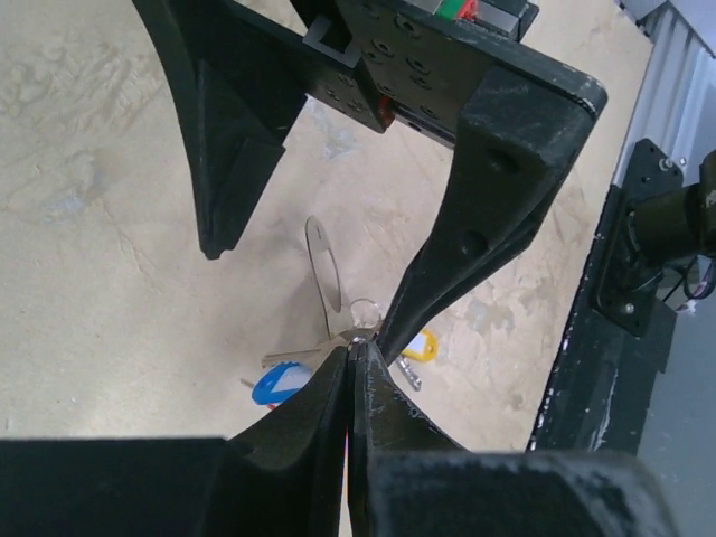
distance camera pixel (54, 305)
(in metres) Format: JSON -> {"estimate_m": 0.260}
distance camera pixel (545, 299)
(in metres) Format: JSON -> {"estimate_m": 0.403}
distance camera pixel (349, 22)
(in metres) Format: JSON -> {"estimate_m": 0.113}
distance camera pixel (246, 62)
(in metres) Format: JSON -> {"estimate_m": 0.162}
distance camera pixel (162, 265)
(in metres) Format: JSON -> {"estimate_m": 0.285}
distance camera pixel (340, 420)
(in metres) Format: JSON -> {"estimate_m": 0.098}
